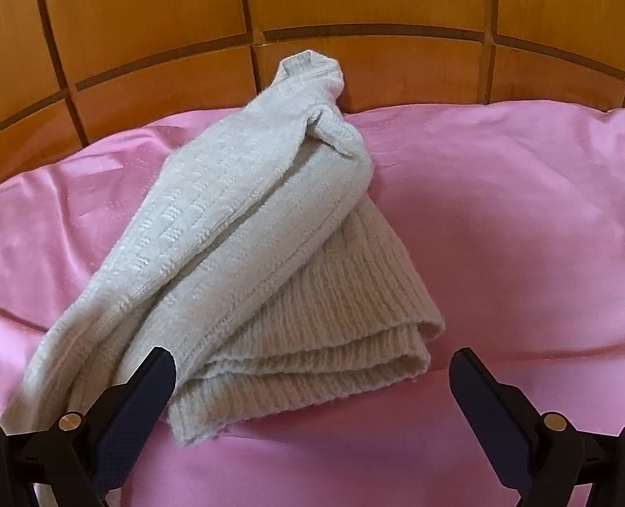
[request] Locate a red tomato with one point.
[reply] not in frame
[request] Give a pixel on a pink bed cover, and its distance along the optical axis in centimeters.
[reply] column 531, row 249, 25.3cm
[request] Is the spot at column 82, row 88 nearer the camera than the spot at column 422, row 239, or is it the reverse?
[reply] the spot at column 422, row 239
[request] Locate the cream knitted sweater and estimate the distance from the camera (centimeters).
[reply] column 258, row 233, 25.4cm
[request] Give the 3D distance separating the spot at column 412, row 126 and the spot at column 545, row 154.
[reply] 19.2cm
